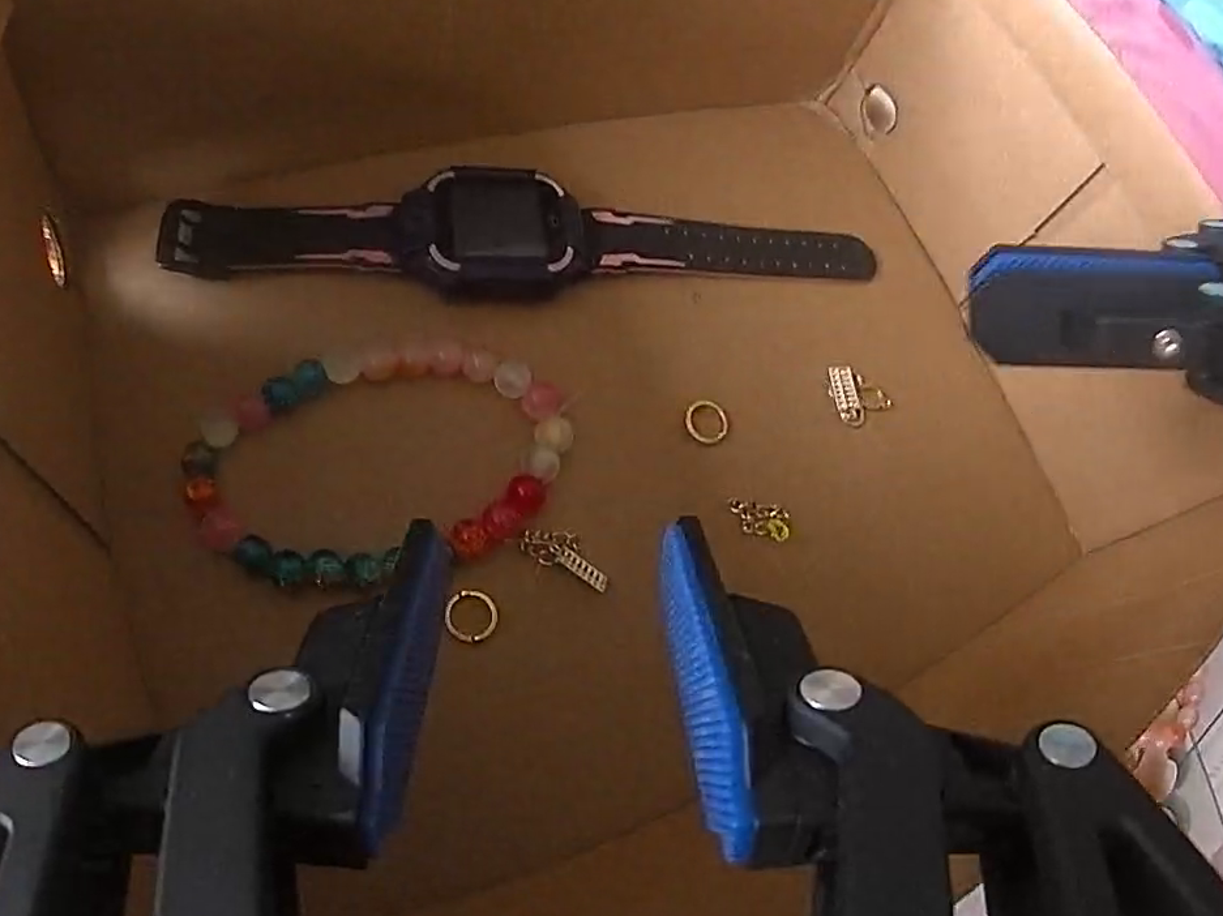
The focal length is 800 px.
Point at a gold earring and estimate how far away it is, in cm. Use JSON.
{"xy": [568, 560], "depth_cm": 19.9}
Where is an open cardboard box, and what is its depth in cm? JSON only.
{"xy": [3, 245], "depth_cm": 13.7}
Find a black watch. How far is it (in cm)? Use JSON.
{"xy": [497, 235], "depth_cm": 22.6}
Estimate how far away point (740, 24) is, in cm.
25.3
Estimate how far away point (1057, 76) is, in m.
0.209
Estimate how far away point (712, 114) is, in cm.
29.1
